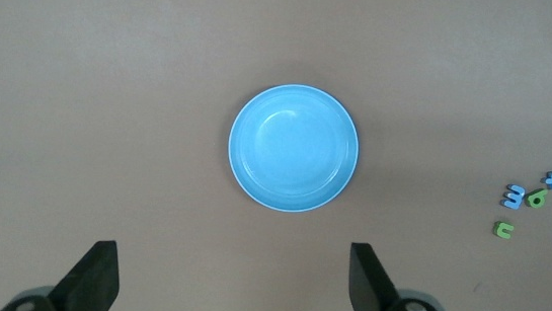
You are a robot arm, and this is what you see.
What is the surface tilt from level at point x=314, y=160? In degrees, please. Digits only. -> 1
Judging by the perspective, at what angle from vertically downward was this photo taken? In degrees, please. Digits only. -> 11
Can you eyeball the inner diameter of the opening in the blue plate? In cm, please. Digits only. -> 18.8
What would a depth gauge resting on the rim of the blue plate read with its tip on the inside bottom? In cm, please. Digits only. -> 2.1
